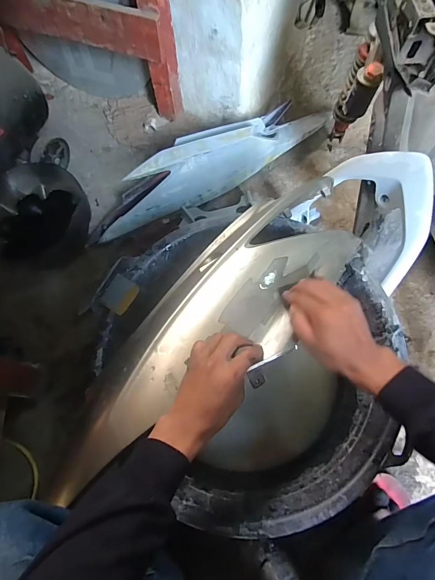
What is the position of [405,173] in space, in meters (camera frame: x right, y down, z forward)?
(0.317, -0.198, 0.579)

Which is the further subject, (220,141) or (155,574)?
(220,141)

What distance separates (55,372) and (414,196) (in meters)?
0.780

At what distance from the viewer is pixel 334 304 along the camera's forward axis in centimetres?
40.0

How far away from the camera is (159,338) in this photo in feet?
1.496

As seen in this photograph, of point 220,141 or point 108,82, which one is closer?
point 220,141

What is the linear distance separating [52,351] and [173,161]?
49.5cm

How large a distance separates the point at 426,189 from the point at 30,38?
3.392 ft

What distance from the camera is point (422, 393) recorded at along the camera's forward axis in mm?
357

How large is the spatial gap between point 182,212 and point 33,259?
1.242 ft

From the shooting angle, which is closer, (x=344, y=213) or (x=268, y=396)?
(x=268, y=396)

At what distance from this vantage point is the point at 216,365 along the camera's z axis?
0.375 metres

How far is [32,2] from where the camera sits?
0.737 metres

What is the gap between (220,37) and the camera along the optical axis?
744 millimetres

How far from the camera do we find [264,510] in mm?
471

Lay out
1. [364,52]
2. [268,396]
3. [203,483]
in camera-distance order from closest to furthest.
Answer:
[203,483] → [268,396] → [364,52]

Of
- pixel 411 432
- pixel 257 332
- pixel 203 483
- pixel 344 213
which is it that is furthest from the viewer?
pixel 344 213

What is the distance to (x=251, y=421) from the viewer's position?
1.927 ft

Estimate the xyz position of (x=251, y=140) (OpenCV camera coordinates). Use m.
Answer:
(0.082, -0.355, 0.817)

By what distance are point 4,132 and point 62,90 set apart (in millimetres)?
362

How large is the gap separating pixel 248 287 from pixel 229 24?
1.956 ft

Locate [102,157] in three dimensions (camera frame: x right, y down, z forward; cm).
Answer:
(-31.9, -36.8, 95.4)

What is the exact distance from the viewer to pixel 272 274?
480 millimetres
